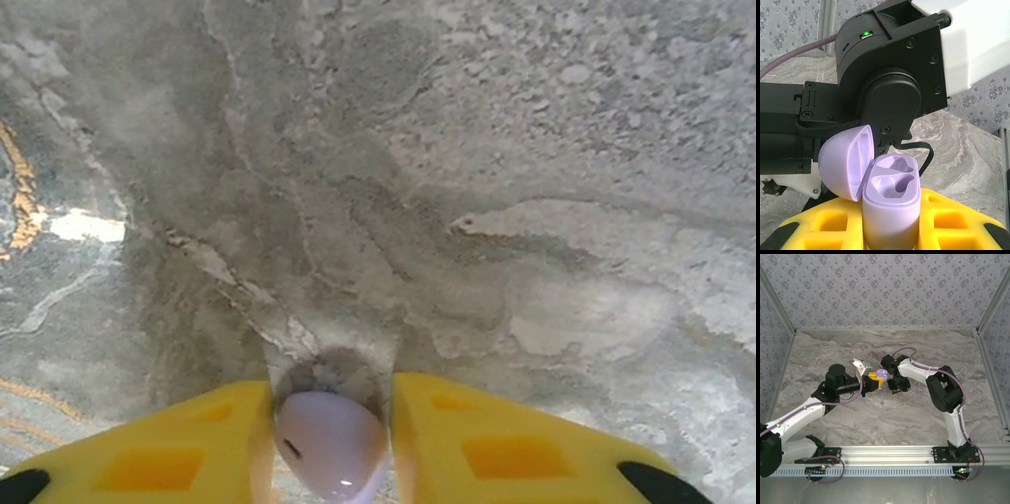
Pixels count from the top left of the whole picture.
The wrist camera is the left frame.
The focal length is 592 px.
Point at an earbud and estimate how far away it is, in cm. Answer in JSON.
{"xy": [331, 442], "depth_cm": 8.6}
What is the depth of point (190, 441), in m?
0.07
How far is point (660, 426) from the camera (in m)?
0.10
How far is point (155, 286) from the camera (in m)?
0.08
